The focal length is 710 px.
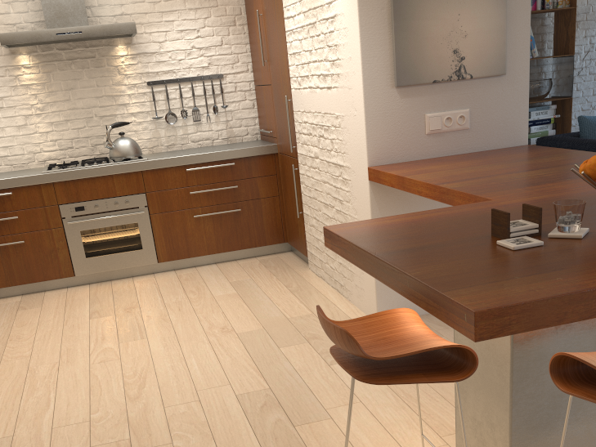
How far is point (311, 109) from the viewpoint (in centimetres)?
500

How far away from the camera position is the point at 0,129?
6.11 m

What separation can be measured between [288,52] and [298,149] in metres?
0.65

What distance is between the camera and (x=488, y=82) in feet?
13.8

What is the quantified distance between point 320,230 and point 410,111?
136cm

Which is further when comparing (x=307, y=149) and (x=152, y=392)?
(x=307, y=149)

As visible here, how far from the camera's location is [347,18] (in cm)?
410

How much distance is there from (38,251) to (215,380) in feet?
8.90

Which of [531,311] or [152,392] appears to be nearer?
[531,311]

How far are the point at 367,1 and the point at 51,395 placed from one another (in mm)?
2613

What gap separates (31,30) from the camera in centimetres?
565

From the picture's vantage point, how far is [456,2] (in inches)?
159

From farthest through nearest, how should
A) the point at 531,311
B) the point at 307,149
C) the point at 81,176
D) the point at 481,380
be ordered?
1. the point at 81,176
2. the point at 307,149
3. the point at 481,380
4. the point at 531,311

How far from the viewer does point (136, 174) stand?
586 centimetres

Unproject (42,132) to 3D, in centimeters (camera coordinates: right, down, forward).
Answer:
(-211, -72, 620)

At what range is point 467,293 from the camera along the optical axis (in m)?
1.68

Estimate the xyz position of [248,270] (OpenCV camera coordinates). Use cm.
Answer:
(-40, 38, 582)

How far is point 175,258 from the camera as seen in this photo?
6.04 m

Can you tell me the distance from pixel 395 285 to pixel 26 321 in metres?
3.81

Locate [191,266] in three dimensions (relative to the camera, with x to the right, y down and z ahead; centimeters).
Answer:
(-90, 37, 613)

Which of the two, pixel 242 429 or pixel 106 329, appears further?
pixel 106 329

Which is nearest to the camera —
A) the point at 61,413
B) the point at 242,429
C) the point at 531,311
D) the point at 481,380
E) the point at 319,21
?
the point at 531,311

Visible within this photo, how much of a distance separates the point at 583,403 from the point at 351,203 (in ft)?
7.96
